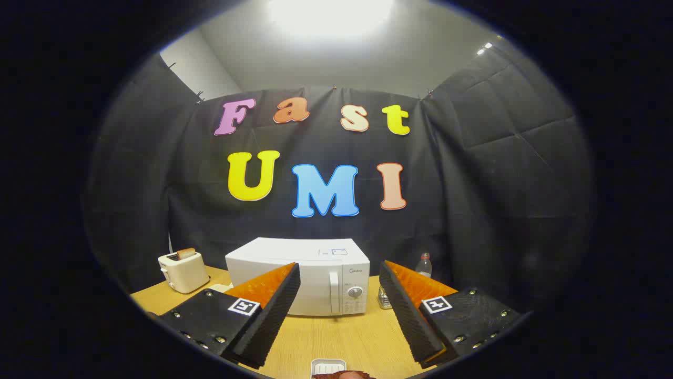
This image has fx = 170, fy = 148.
[request] Give the depth of the vertical handle at (333, 292) relative to the camera. Tell me briefly.
[reply] Depth: 37.5 centimeters.
[request] How far away does the round dial at (356, 292) sit from the point where this was shot? Tell me briefly.
[reply] Looks like 38.5 centimeters.
[request] Which is closer to where the photo was taken from, the point at (454, 187) or the point at (482, 181)? Tell me briefly.
[reply] The point at (482, 181), it seems.
